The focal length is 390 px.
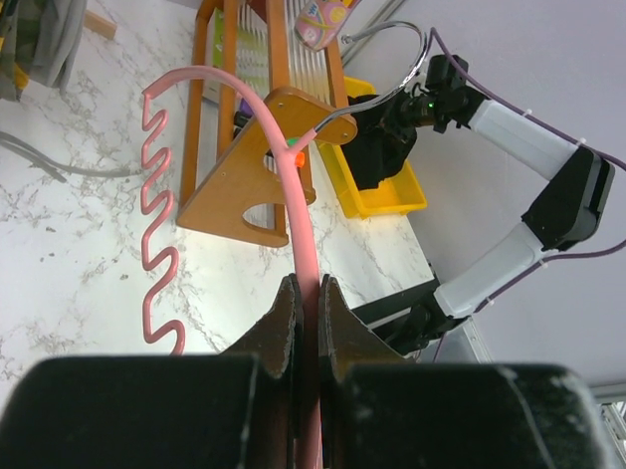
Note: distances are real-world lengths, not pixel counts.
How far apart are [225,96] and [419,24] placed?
67.7 cm

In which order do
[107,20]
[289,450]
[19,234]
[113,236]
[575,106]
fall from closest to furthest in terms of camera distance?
[289,450] → [19,234] → [113,236] → [107,20] → [575,106]

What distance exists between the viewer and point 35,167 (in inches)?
20.06

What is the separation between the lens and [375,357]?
0.075 metres

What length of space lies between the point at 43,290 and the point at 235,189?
257mm

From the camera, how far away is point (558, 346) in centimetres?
82.2

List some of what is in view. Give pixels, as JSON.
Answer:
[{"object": "bare wavy pink hanger", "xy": [300, 216]}]

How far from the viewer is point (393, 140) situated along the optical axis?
0.847 m

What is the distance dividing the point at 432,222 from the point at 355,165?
12.13 inches

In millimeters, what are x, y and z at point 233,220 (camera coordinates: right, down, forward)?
(-120, -21, 590)

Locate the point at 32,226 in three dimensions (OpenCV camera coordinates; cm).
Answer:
(-34.6, -1.0, 47.9)

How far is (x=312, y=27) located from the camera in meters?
0.446

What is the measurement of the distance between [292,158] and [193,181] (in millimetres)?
492

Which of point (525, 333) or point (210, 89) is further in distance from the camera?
point (525, 333)

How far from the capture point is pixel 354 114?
854 mm

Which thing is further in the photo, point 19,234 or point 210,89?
point 210,89

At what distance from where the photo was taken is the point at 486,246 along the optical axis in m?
0.915

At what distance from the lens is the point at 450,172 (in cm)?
96.2
